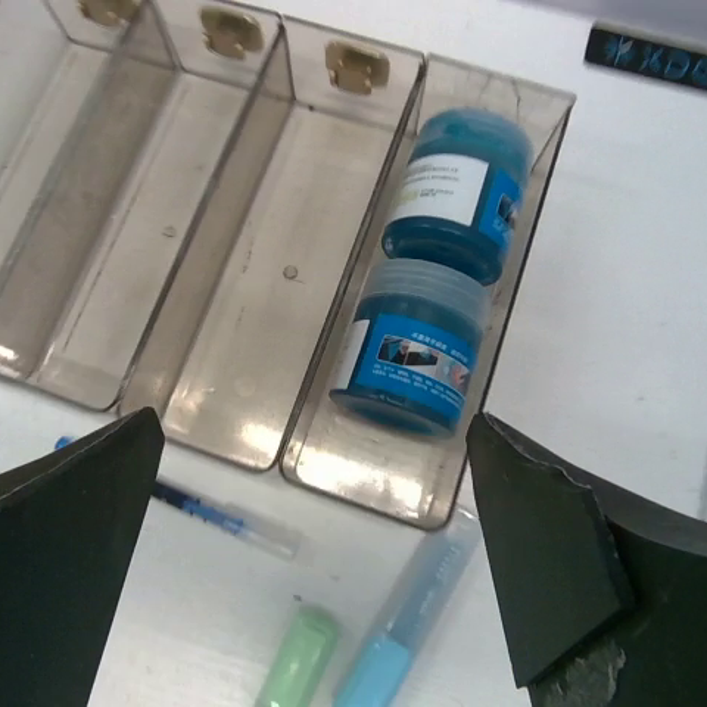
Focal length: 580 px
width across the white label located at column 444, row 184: 3.9 centimeters
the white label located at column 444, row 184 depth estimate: 27.9 centimeters
